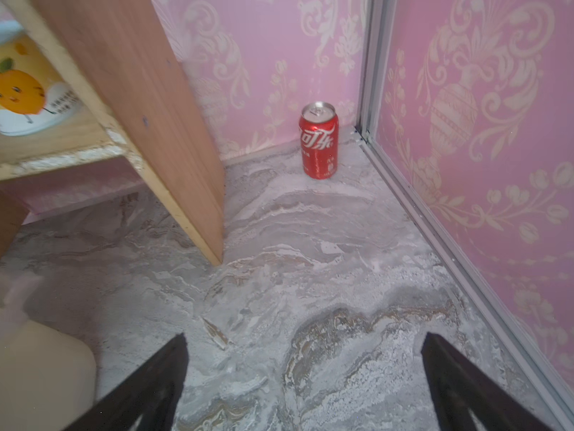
Measured in 3D, the distance from the surface at <151, 128> to the surface at <201, 342> is 241 mm.
Of the two, the surface at <201, 342> and the surface at <145, 364>, the one nearest the camera is the surface at <145, 364>.
The actual distance between the surface at <310, 51> and the surface at <467, 178> is close to 333 mm.
When the surface at <438, 81> and the surface at <310, 51> are compared by camera distance, the farther is the surface at <310, 51>.
In this photo, of the surface at <142, 389> and the surface at <151, 128>, the one closer to the camera is the surface at <142, 389>.
